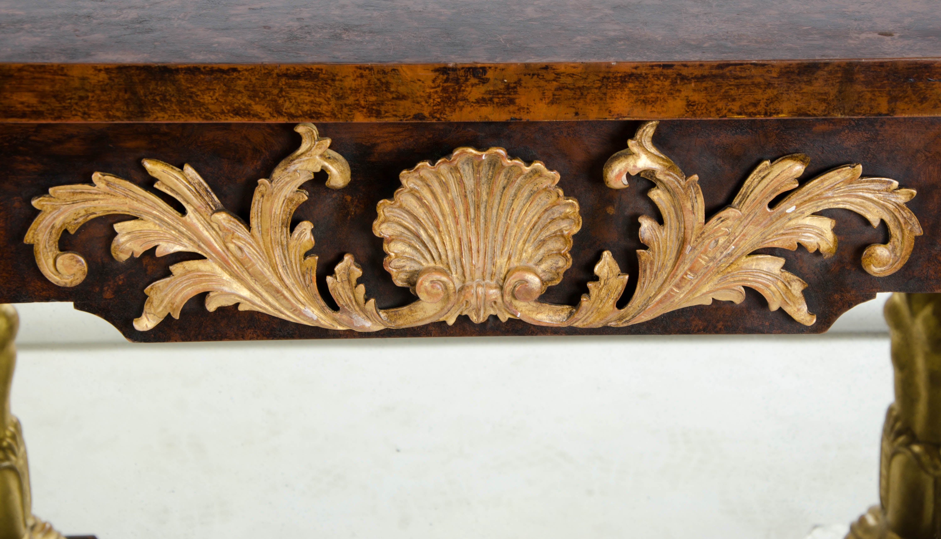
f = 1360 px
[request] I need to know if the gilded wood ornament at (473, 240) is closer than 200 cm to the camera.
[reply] yep
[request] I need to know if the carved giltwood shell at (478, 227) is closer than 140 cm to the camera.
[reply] yep
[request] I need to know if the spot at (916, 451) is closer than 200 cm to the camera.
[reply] yep
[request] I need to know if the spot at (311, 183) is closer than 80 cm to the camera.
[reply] nope
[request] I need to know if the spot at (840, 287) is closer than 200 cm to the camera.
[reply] yep
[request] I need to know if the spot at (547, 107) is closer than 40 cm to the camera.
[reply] nope
